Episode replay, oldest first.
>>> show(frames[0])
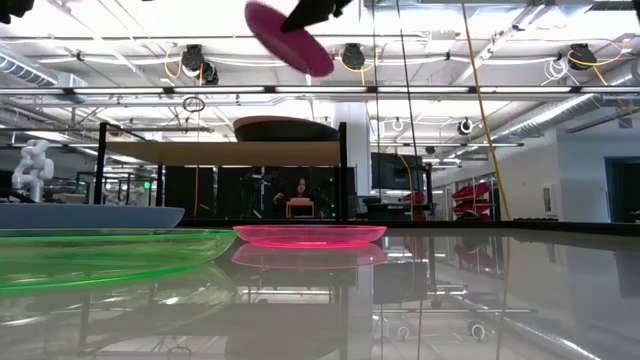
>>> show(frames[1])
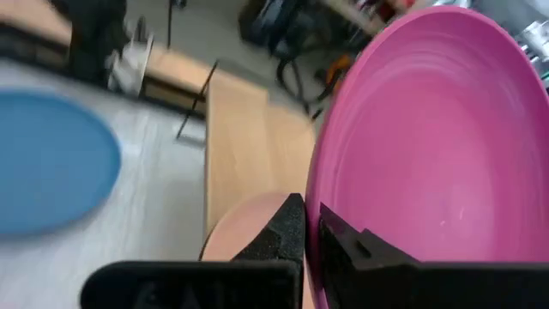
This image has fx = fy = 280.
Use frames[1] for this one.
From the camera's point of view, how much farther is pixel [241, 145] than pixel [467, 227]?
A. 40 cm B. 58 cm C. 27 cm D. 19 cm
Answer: D.
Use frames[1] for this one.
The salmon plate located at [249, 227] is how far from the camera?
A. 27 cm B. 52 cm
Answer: A.
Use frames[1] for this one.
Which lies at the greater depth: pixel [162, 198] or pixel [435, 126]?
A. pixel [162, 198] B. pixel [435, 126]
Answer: A.
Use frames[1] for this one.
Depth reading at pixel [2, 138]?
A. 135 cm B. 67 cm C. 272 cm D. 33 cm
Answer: D.
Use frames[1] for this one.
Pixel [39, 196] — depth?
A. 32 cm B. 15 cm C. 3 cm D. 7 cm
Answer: A.
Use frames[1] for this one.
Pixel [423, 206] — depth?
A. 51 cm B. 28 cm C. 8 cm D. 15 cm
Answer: D.
